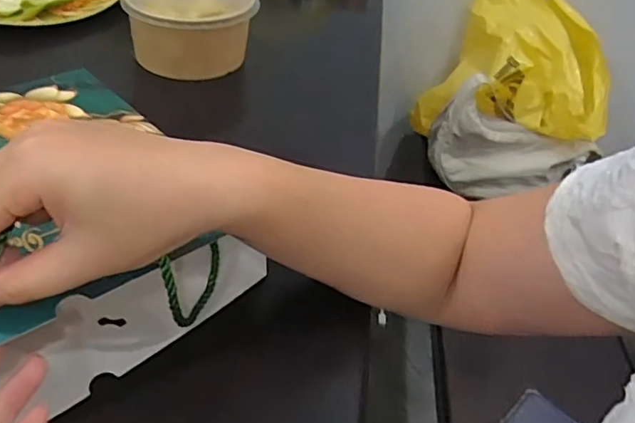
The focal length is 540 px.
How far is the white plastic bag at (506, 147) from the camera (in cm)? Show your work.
Edges: (459, 88), (584, 163)
True size ~ 24.8 cm
Apparent size = sqrt((584 - 459)**2 + (163 - 88)**2) = 146 px
Depth = focal length * true size / apparent size = 540 * 24.8 / 146 = 91.7 cm
